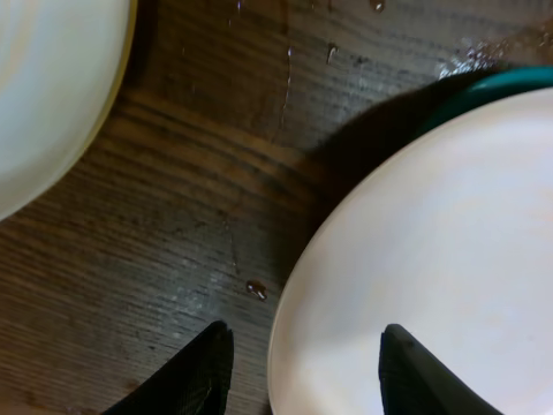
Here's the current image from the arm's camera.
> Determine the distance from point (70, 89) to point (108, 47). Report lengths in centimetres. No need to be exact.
Roughly 2cm.
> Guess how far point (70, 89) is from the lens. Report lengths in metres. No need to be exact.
Depth: 0.14m.
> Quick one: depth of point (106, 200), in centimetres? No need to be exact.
Approximately 16cm.
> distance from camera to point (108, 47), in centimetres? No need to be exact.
The camera is 13cm from point (108, 47).
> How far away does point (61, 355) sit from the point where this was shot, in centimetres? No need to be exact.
The camera is 18cm from point (61, 355).
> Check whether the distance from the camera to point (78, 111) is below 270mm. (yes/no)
Yes.
